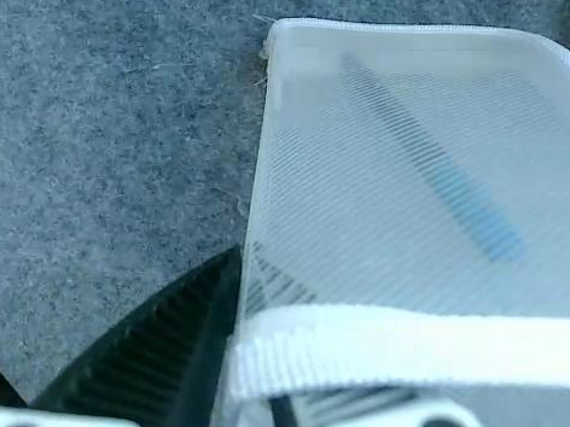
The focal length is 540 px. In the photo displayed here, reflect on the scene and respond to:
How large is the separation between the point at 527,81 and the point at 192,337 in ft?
0.646

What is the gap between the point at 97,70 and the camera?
0.253 m

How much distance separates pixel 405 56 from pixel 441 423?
0.629 ft

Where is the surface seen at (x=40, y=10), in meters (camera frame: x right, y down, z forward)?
(-0.115, -0.096, 0.249)

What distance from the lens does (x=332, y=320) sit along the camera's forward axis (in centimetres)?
9.8

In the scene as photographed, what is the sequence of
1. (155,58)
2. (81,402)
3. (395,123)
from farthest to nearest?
(155,58) → (395,123) → (81,402)

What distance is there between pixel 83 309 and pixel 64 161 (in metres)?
0.072

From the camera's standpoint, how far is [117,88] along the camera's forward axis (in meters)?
0.254

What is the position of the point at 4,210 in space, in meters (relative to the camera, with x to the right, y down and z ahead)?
(-0.135, -0.001, 0.258)

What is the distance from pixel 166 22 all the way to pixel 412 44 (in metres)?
0.113

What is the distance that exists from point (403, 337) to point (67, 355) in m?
0.217

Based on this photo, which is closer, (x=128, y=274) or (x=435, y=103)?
(x=435, y=103)

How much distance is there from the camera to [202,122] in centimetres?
25.6

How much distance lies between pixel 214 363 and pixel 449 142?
14.6cm

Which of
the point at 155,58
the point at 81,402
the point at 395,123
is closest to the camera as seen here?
the point at 81,402

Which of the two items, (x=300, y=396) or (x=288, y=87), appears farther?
(x=288, y=87)

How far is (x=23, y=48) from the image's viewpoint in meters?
0.251

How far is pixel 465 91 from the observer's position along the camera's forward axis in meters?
0.238

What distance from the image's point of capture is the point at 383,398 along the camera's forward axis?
0.087 m

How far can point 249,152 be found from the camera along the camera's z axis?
0.843 feet

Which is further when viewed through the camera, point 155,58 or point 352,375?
point 155,58

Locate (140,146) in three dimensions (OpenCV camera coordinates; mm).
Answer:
(-69, -32, 257)

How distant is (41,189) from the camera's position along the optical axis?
0.258 m
